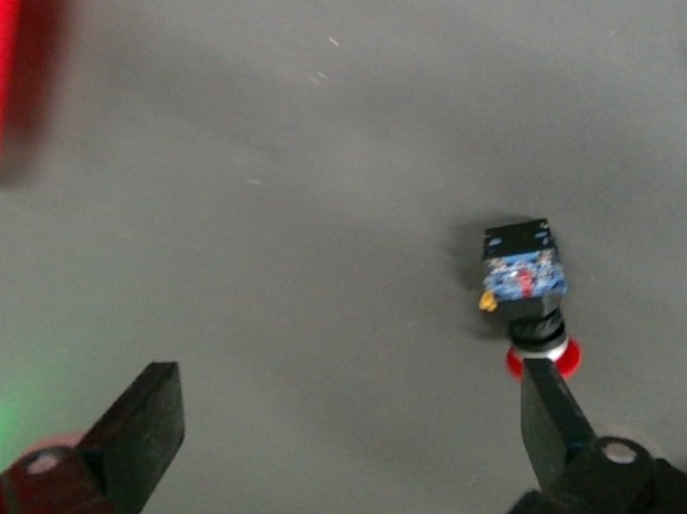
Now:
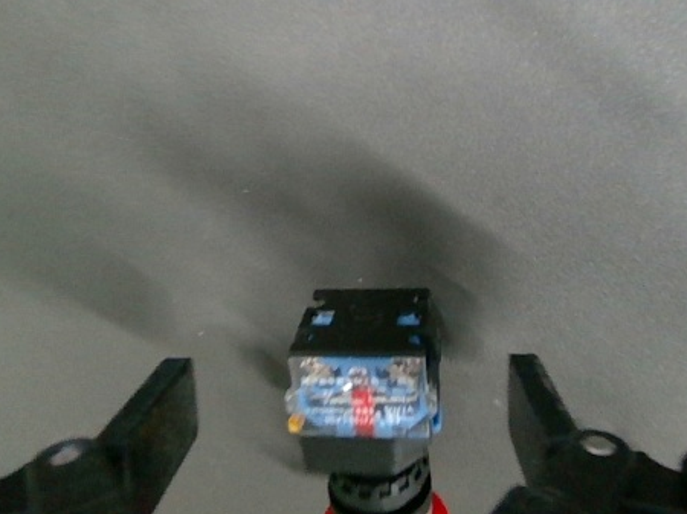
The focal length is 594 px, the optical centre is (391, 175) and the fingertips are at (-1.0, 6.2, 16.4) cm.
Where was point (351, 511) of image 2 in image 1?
[525, 341]
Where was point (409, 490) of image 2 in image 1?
[554, 323]
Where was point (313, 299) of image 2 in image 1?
[485, 234]
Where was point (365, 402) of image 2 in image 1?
[526, 277]
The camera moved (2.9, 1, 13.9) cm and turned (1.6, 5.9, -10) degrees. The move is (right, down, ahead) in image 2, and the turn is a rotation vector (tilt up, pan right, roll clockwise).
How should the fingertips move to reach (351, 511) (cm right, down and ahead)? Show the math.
Same point in image 1: (525, 341)
Lens distortion: small
With the camera's turn undone = (525, 341) rotated by (-1.6, -5.9, 10) degrees = (431, 372)
Shift in y = 372 - 511 = -139 px
Pixels from centre = 372 - 175 = 197 px
Depth = (focal length · move down - pixels from centre · move ahead) / shift = (594 · 1 - 197 · 13.9) / (-139) = (594 - 2738.3) / (-139) = -2144.3 / (-139) = 15.4 cm
Right of the camera = (x - centre x) · depth / focal length = (351 - 391) · 15.4 / 594 = -1.0 cm
Down from the camera = (y - centre y) · depth / focal length = (511 - 175) · 15.4 / 594 = 8.7 cm
From the fingertips = (right, down, depth) - fingertips = (-1.0, 8.7, 15.4) - (-1.0, 6.2, 16.4) = (0.0, 2.5, -1.0) cm
Would closing now pinch that exact spot? no
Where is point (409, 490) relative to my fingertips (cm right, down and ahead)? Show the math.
Same point in image 1: (554, 323)
Lens distortion: small
With the camera's turn undone = (554, 323) rotated by (-1.6, -5.9, 10) degrees = (462, 358)
Shift in y = 358 - 490 = -132 px
Pixels from centre = 358 - 175 = 183 px
Depth = (focal length · move down - pixels from centre · move ahead) / shift = (594 · 1 - 183 · 13.9) / (-132) = (594 - 2543.7) / (-132) = -1949.7 / (-132) = 14.8 cm
Right of the camera = (x - centre x) · depth / focal length = (409 - 391) · 14.8 / 594 = 0.4 cm
Down from the camera = (y - centre y) · depth / focal length = (490 - 175) · 14.8 / 594 = 7.8 cm
From the fingertips = (right, down, depth) - fingertips = (0.4, 7.8, 14.8) - (-1.0, 6.2, 16.4) = (1.4, 1.6, -1.6) cm
Would closing now pinch that exact spot? maybe
